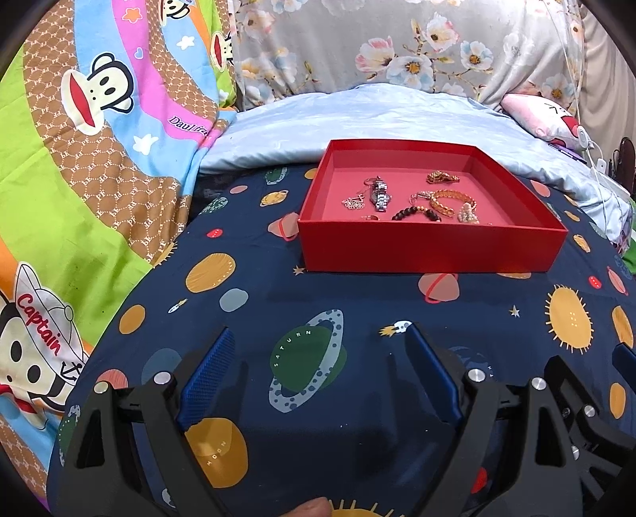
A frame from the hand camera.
distance camera to the red box at (x=429, y=247) (cm):
16.6
the point at (x=403, y=74) distance to camera (cm):
81.5
the point at (x=405, y=434) range from camera (cm):
10.0
further back: the point at (x=242, y=71) or the point at (x=296, y=440):
point at (x=242, y=71)
the point at (x=380, y=199)/the point at (x=373, y=399) closer to camera:
point at (x=373, y=399)
the point at (x=179, y=413) distance from viewpoint (cm):
5.5
